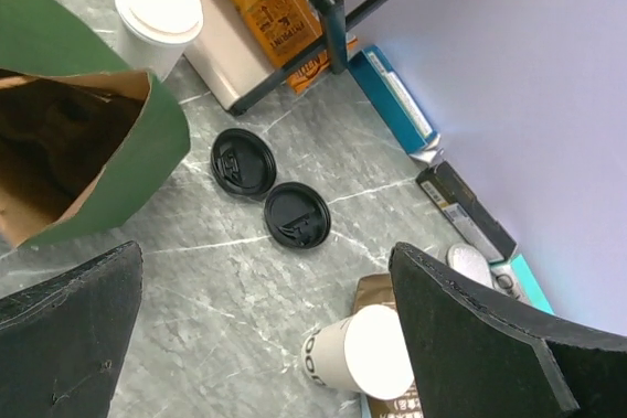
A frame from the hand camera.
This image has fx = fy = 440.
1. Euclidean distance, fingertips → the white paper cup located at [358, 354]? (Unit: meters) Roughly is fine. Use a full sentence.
The Euclidean distance from the gripper fingertips to the white paper cup located at [358, 354] is 0.31 m.
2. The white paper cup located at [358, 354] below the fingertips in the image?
Yes.
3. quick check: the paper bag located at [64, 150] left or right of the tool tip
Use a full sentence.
To bring the tool in line with the paper bag located at [64, 150], nudge it left.
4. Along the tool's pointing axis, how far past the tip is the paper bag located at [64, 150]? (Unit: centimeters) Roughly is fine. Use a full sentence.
The forward distance from the fingertips along the gripper's pointing direction to the paper bag located at [64, 150] is 20 cm.
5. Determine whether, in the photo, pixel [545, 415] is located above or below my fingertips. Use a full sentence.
In the photo, pixel [545, 415] is below the fingertips.
